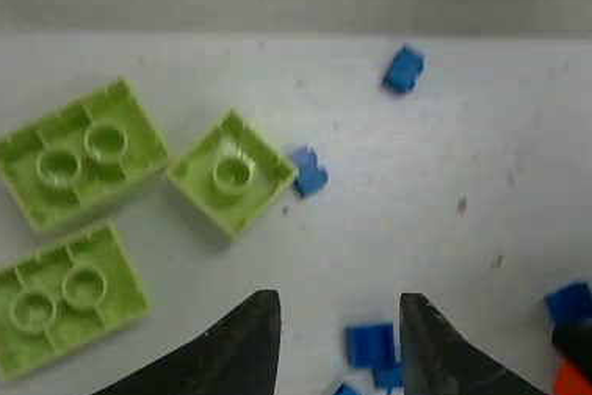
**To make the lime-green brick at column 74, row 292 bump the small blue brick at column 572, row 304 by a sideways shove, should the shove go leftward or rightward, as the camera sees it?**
rightward

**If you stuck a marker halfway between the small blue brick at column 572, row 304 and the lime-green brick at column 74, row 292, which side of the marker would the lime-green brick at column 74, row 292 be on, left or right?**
left

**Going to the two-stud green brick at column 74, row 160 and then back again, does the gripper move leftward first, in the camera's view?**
yes

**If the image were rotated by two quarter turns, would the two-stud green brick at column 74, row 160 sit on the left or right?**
right

